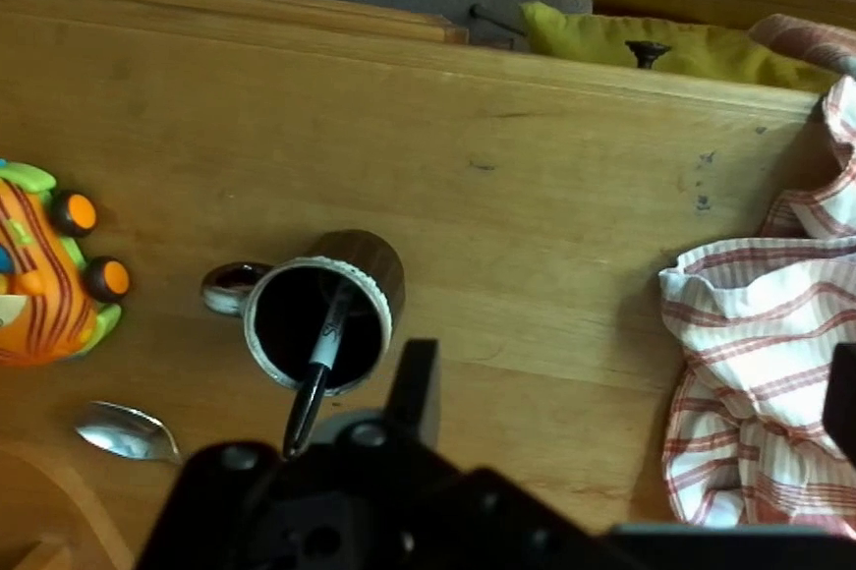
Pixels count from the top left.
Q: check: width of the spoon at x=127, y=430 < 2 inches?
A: yes
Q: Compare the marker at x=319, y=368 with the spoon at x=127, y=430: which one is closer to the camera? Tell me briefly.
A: The closer one is the marker.
